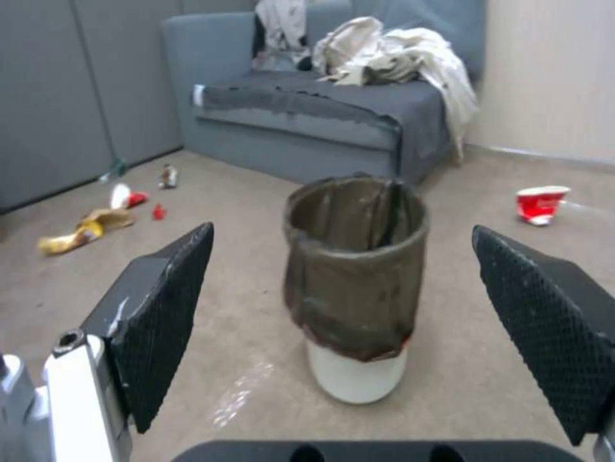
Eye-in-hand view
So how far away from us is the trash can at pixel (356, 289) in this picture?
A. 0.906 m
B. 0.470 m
B
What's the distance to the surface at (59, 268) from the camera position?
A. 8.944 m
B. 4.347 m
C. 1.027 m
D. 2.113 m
C
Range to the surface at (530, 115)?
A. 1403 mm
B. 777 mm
A
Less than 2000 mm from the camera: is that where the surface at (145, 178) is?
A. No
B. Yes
B
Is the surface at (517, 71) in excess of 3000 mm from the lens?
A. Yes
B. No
B
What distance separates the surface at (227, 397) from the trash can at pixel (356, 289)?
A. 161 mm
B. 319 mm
B
